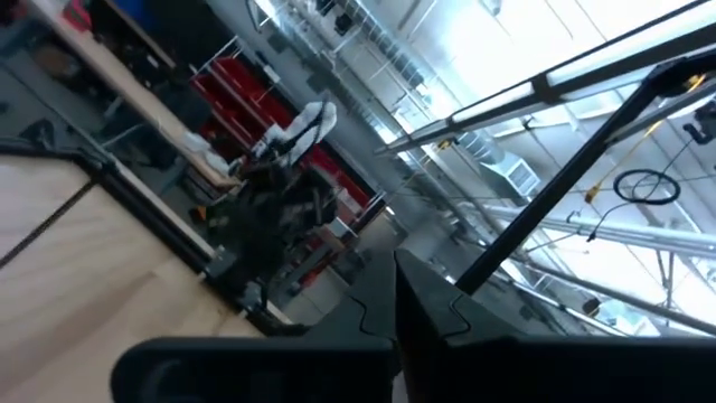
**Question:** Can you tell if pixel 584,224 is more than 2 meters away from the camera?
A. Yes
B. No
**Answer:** A. Yes

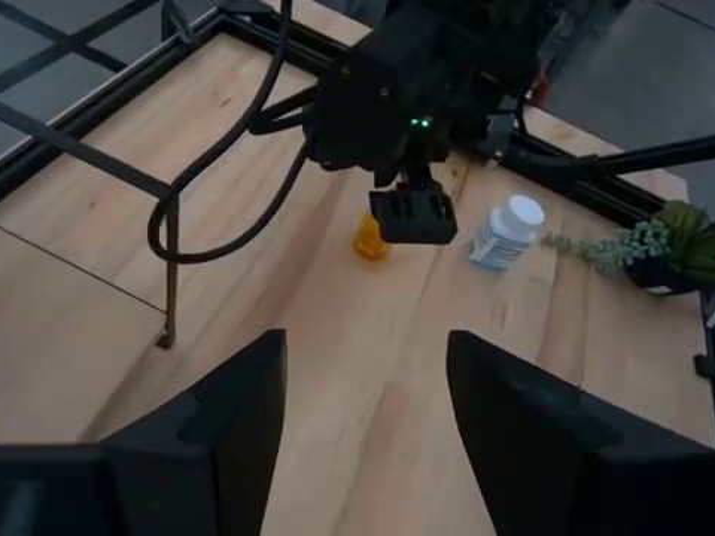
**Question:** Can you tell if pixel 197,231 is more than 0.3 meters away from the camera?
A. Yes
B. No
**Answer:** A. Yes

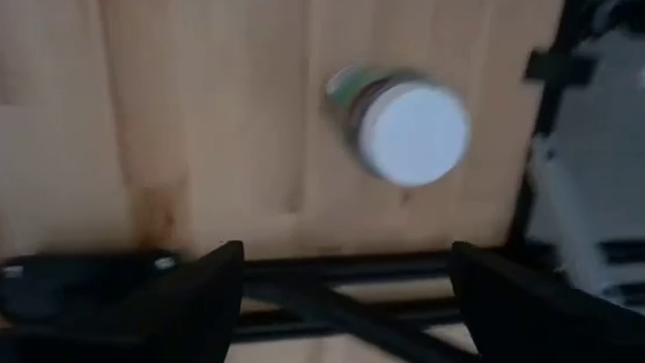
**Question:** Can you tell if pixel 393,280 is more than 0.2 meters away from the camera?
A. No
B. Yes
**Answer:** B. Yes

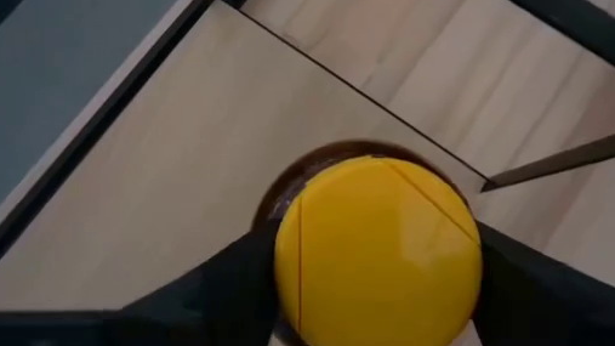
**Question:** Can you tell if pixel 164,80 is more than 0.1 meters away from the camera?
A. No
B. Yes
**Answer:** B. Yes

